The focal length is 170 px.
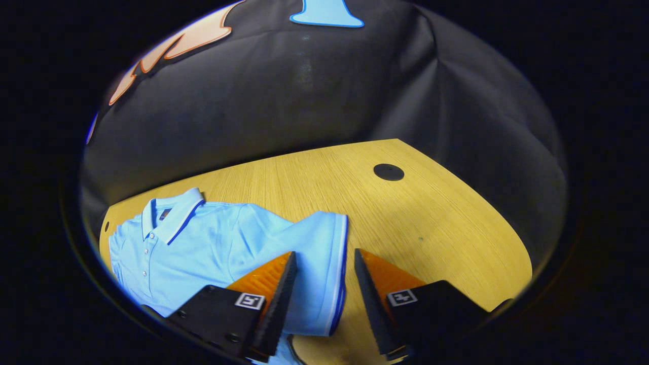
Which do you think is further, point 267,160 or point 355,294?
point 267,160

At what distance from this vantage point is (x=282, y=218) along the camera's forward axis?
0.181 meters

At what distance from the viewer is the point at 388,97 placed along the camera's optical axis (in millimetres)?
333

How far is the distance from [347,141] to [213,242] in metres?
0.359

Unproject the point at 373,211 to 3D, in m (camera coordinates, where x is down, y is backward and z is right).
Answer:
(0.033, -0.185, 0.058)

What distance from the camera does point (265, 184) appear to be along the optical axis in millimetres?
239

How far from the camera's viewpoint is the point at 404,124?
0.415m

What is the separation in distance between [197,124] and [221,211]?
0.643 feet

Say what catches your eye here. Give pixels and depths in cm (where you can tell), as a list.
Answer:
- wooden table [431,218]: 16.6 cm
- light blue polo shirt [203,243]

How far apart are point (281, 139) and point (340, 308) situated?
0.325 meters

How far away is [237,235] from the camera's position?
16.1cm

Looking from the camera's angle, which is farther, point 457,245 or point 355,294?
point 457,245

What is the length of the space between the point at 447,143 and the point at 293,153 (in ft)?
1.930

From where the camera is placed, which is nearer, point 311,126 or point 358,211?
point 358,211

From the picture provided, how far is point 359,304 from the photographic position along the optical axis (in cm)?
9.9

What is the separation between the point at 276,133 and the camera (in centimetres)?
29.5

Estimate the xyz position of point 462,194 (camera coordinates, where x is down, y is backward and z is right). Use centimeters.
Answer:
(1.4, -19.4, 22.6)

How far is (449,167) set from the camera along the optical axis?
544mm
